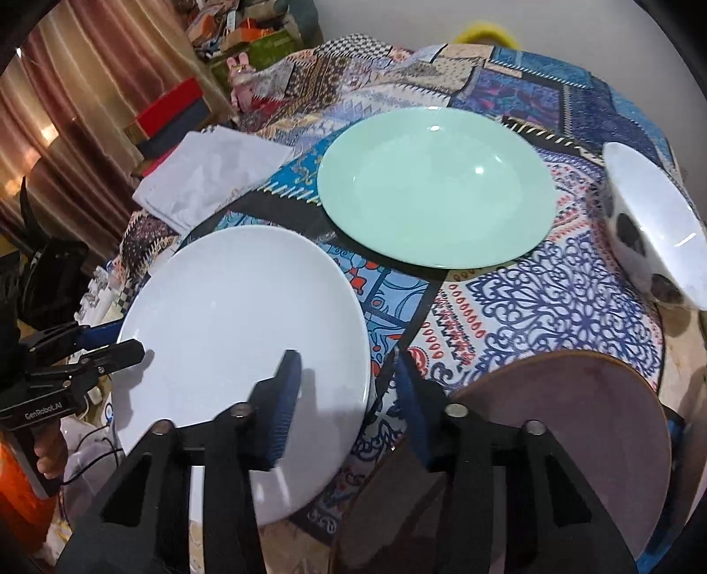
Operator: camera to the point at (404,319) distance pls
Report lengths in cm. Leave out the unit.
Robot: 14.5
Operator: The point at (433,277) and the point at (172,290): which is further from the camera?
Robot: point at (172,290)
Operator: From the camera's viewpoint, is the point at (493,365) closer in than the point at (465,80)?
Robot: yes
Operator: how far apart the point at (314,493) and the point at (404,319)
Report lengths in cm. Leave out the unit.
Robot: 10.0
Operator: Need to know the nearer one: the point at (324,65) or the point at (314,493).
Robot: point at (314,493)
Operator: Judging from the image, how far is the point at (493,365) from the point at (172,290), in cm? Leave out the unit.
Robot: 21.7
